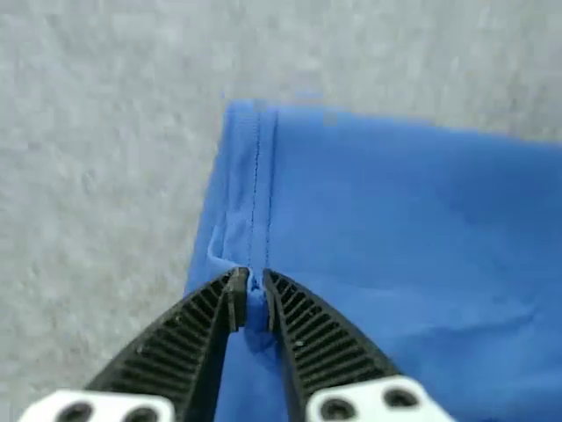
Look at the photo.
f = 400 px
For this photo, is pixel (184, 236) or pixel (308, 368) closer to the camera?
pixel (308, 368)
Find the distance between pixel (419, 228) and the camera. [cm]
17.0
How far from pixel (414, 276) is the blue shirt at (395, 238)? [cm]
1.8
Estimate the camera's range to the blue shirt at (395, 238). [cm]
16.9
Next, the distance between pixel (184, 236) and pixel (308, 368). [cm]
11.9
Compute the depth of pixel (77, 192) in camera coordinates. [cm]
19.3
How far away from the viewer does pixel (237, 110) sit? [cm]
17.3
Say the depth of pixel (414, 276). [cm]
16.8
